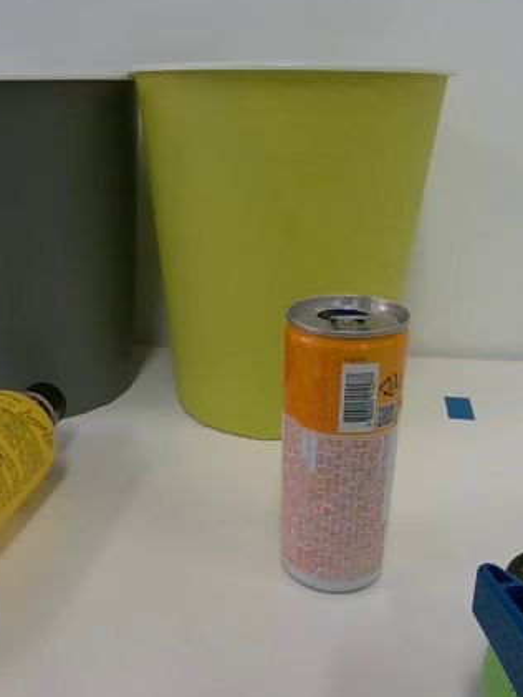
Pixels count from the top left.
In the real scene, pixel (247, 499) and the orange can seen at (343, 452) are separated by 0.122 metres, point to point.
Pixel (263, 408) lies at a distance from the light green bin seen at (282, 234) of about 0.118 metres.
From the camera's viewpoint, the farther of the light green bin seen at (282, 234) and the orange can seen at (343, 452) is the light green bin.
A string stretched from pixel (252, 27) to pixel (32, 567) would measure 0.420 metres.
Along the optical axis, pixel (252, 27) lies beyond pixel (263, 408) by 0.078 metres.
The estimated depth of pixel (326, 288) from the camera is 0.404 metres.
Seen from the camera, pixel (247, 499) lies at a depth of 0.378 metres.
The camera sees pixel (398, 391) at a depth of 0.273 metres.
